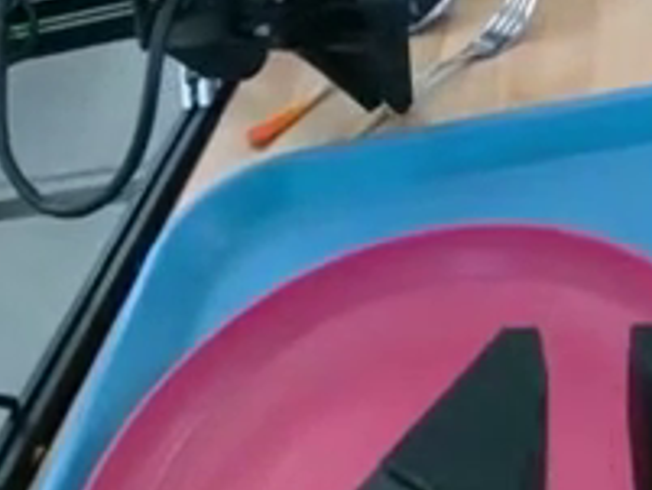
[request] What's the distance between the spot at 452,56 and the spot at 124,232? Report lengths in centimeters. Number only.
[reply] 20.8
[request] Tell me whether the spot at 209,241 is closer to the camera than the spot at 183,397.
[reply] no
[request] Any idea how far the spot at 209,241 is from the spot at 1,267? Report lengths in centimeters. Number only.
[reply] 188.5
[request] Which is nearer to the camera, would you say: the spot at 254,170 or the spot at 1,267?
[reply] spot at 254,170
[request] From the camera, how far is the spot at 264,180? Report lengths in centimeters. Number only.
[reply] 55.1
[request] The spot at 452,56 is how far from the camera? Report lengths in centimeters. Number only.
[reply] 60.2
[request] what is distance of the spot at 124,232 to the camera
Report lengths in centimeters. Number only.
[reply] 59.0
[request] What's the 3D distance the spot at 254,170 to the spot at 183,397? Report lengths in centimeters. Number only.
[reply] 16.1
